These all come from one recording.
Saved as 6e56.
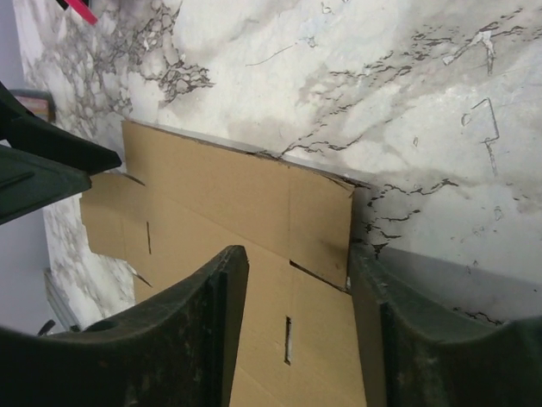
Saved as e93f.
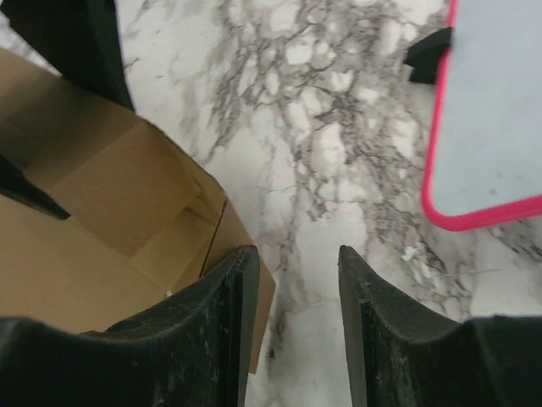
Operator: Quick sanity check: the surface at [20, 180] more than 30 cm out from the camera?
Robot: No.
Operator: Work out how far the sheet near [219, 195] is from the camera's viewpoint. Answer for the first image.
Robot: ~22.4 cm.
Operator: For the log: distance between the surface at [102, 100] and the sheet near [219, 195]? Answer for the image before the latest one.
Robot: ~21.1 cm.
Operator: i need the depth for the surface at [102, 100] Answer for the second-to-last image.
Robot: ~36.6 cm.
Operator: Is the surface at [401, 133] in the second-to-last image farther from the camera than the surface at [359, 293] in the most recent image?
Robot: Yes.
